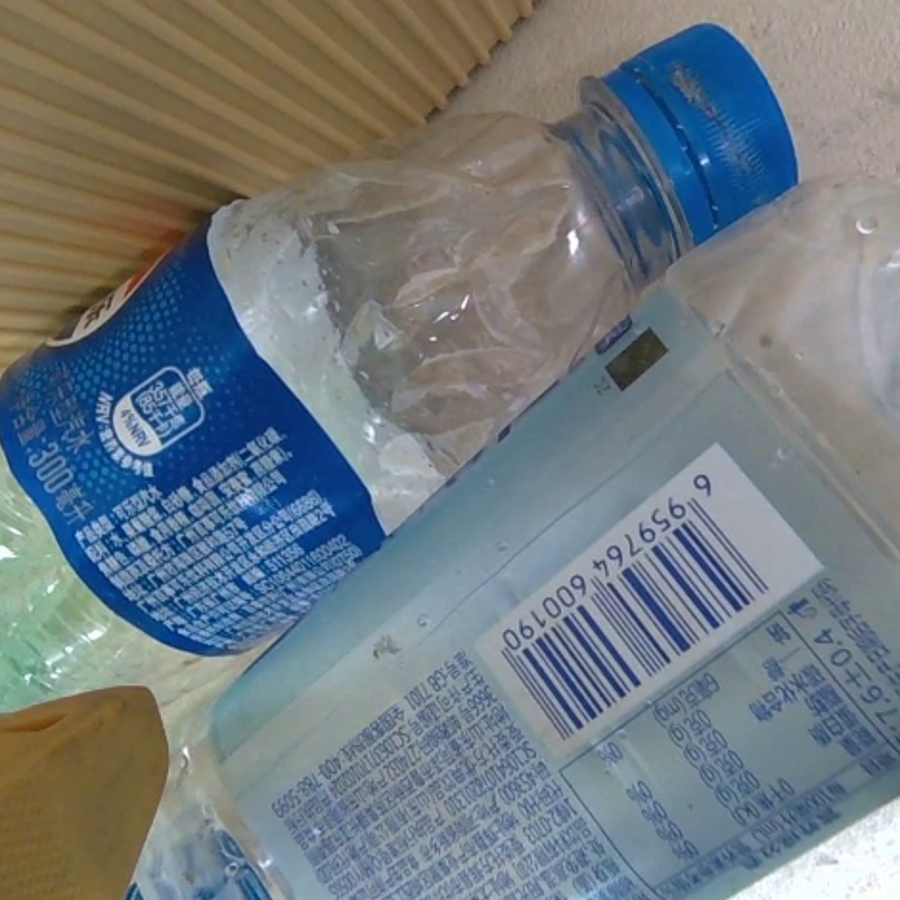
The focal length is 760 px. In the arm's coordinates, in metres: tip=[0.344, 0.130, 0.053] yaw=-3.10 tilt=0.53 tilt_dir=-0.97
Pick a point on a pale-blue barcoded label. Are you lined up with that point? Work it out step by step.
Pale-blue barcoded label: pixel (692, 632)
Spot straight below the gripper: (539, 727)
Error right in the image ≈ 0.021 m
Error up in the image ≈ 0.017 m
Image right, in the arm's axes = (cos(yaw), sin(yaw)) = (cos(-3.10), sin(-3.10)) = (-0.999, -0.042)
Image up, in the arm's axes = (-sin(yaw), cos(yaw)) = (0.042, -0.999)
Move = error right × image right + error up × image up = 0.021 × (-0.999, -0.042) + 0.017 × (0.042, -0.999) = (-0.020, -0.018) m
Goal = tip + move = (0.344, 0.130) + (-0.020, -0.018) = (0.324, 0.112) m
Length of the move = √((-0.020)² + (-0.018)²) = 0.027 m
Lined up (within 0.02 m)? 0.027 ≥ 0.02, so no
